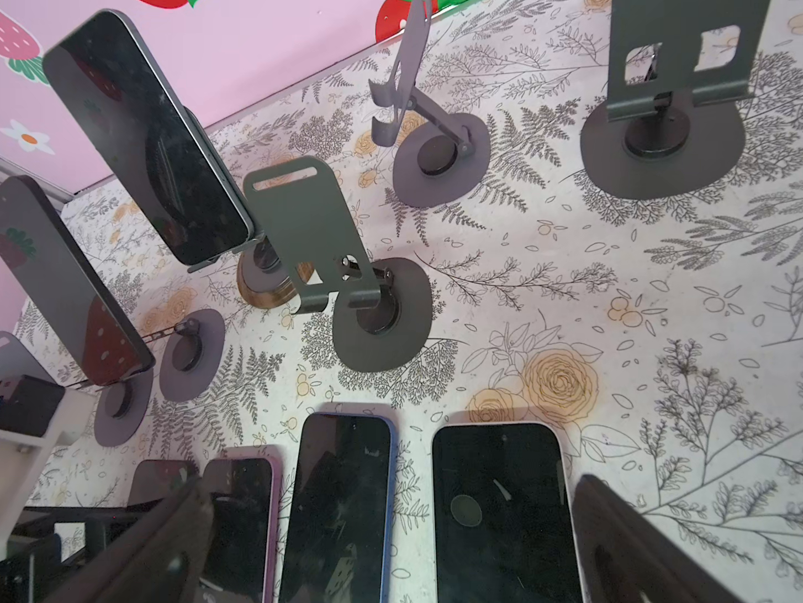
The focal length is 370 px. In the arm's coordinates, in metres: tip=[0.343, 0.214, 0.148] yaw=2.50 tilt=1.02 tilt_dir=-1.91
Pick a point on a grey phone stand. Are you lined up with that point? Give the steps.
Grey phone stand: at (665, 131)
Where the gripper would land if lowered straight down: (495, 495)
Gap right in the image ≈ 0.129 m
Gap up in the image ≈ 0.181 m
Image right, in the arm's axes = (cos(yaw), sin(yaw)) = (cos(2.50), sin(2.50)) = (-0.801, 0.598)
Image up, in the arm's axes = (-sin(yaw), cos(yaw)) = (-0.598, -0.801)
Move = gap right × image right + gap up × image up = 0.129 × (-0.801, 0.598) + 0.181 × (-0.598, -0.801) = (-0.212, -0.068) m
Target = tip + move = (0.343, 0.214) + (-0.212, -0.068) = (0.131, 0.146) m
Distance to move = √((-0.212)² + (-0.068)²) = 0.223 m
Lined up (within 0.02 m)? 0.223 ≥ 0.02, so no
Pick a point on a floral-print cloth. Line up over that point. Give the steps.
Floral-print cloth: at (705, 329)
Where the gripper would land if lowered straight down: (495, 495)
Gap right in the image ≈ 0.114 m
Gap up in the image ≈ 0.069 m
Image right, in the arm's axes = (cos(yaw), sin(yaw)) = (cos(2.50), sin(2.50)) = (-0.801, 0.598)
Image up, in the arm's axes = (-sin(yaw), cos(yaw)) = (-0.598, -0.801)
Move = gap right × image right + gap up × image up = 0.114 × (-0.801, 0.598) + 0.069 × (-0.598, -0.801) = (-0.133, 0.013) m
Target = tip + move = (0.343, 0.214) + (-0.133, 0.013) = (0.210, 0.227) m
Distance to move = √((-0.133)² + 0.013²) = 0.134 m
Lined up before the move (within 0.02 m)? 0.134 ≥ 0.02, so no
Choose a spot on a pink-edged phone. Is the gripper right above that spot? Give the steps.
Pink-edged phone: at (241, 481)
Where the gripper would land if lowered straight down: (495, 495)
Gap right in the image ≈ -0.179 m
Gap up in the image ≈ 0.010 m
Image right, in the arm's axes = (cos(yaw), sin(yaw)) = (cos(2.50), sin(2.50)) = (-0.801, 0.598)
Image up, in the arm's axes = (-sin(yaw), cos(yaw)) = (-0.598, -0.801)
Move = gap right × image right + gap up × image up = -0.179 × (-0.801, 0.598) + 0.010 × (-0.598, -0.801) = (0.137, -0.115) m
Target = tip + move = (0.343, 0.214) + (0.137, -0.115) = (0.480, 0.099) m
Distance to move = √(0.137² + (-0.115)²) = 0.179 m
Lined up (within 0.02 m)? 0.179 ≥ 0.02, so no
